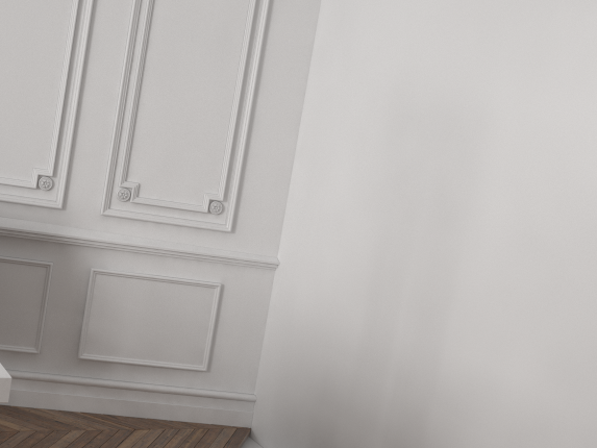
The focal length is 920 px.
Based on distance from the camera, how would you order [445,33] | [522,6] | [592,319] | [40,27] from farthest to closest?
[40,27]
[445,33]
[522,6]
[592,319]

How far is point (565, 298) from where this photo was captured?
2849 millimetres

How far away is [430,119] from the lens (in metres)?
3.42

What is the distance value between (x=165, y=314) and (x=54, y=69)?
1.18 meters

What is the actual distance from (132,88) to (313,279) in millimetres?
1134

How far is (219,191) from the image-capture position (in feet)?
13.4

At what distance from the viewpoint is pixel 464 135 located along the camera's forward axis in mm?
3270

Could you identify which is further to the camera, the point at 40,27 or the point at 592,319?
the point at 40,27

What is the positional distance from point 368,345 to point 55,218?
1437 millimetres

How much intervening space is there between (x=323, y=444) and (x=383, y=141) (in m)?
1.25

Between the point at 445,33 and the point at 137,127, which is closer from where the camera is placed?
the point at 445,33

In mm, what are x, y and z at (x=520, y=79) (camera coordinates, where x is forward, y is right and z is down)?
(3071, 720, -472)

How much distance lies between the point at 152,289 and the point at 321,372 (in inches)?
32.9

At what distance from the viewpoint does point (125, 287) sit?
404cm

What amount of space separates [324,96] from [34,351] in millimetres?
1686

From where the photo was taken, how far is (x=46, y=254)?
12.9 feet

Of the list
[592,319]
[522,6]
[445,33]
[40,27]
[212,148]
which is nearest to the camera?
[592,319]

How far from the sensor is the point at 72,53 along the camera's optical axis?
3835 millimetres

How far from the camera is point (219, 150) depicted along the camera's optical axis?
4.07 m

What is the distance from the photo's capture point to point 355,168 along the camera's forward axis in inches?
149

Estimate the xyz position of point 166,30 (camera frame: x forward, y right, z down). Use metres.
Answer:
(3.93, -0.57, -0.84)

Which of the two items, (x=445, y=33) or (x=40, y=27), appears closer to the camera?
(x=445, y=33)

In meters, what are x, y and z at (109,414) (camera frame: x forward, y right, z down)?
(4.09, -0.84, 0.85)
